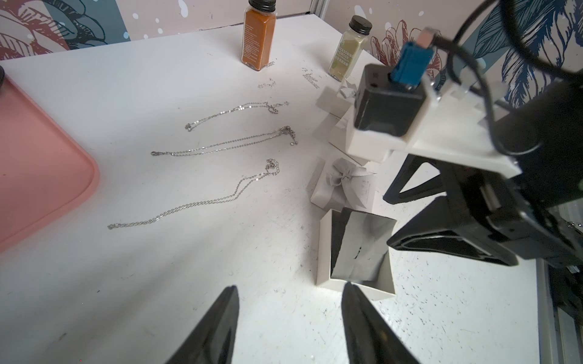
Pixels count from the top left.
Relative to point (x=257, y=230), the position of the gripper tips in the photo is lower.
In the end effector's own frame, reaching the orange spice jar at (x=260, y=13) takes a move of 4.8 centimetres to the left, 16.0 centimetres up and 34.0 centimetres forward.
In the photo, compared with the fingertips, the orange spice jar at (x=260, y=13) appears higher.
